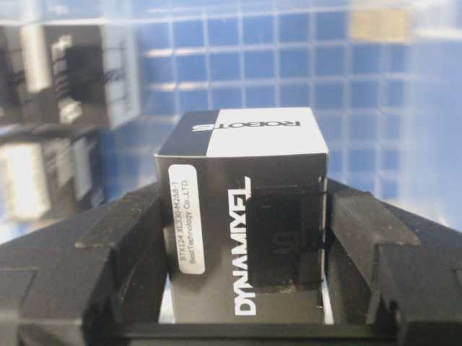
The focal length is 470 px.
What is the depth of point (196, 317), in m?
0.143
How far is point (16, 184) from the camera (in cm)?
28.9
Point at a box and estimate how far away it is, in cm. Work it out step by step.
Location: (242, 172)
Edge pixels: (165, 215), (324, 215)
Apparent size = 324 - 165 = 159 px
Actual size ≈ 4.4 cm
Depth = focal length * actual size / apparent size = 470 * 4.4 / 159 = 13.0 cm
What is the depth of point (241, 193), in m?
0.125
